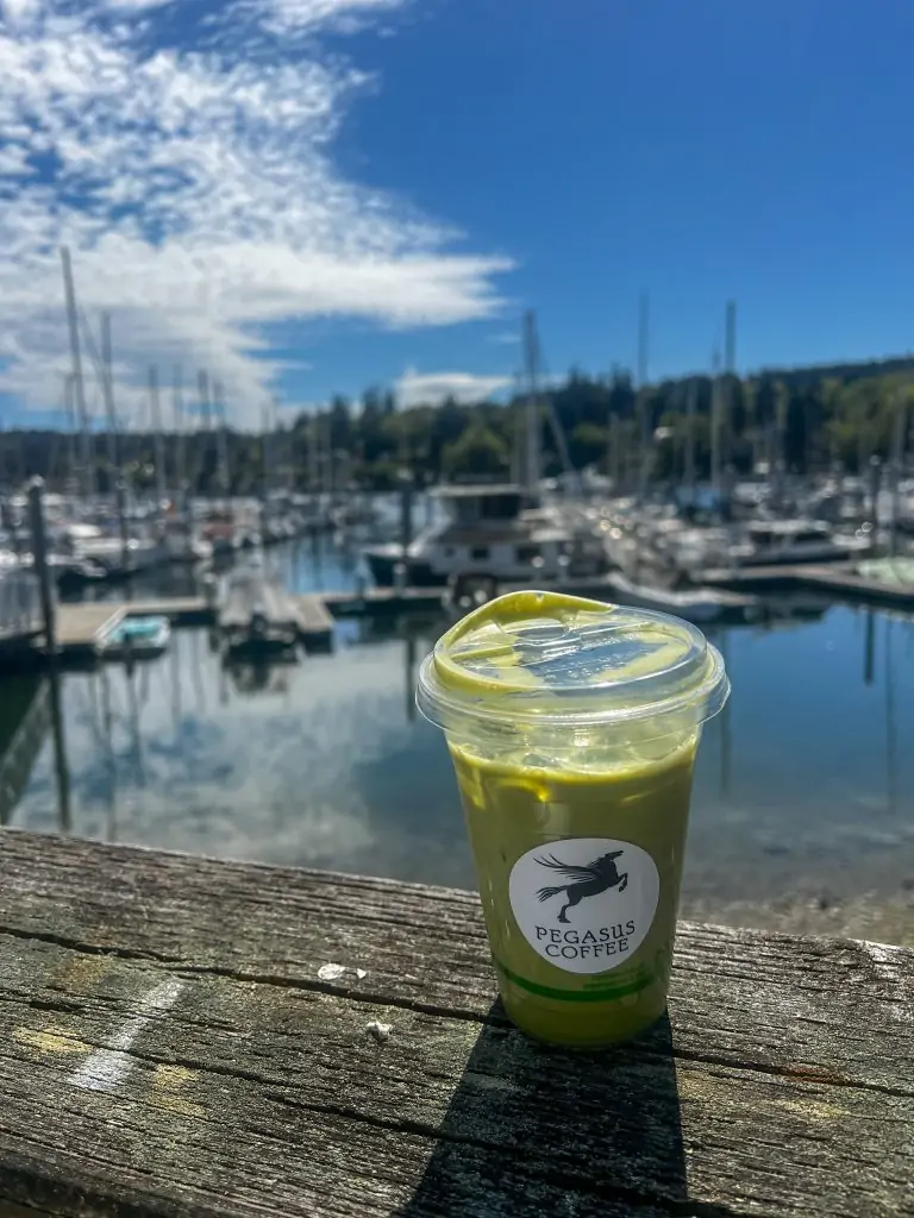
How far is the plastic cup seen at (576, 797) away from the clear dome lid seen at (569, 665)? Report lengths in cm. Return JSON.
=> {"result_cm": 4.1}
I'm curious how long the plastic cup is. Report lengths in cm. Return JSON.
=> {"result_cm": 14.0}
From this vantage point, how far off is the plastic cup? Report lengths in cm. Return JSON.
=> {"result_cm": 40.6}
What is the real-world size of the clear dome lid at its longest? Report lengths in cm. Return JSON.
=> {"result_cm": 9.4}
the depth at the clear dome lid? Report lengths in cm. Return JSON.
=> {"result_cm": 41.3}
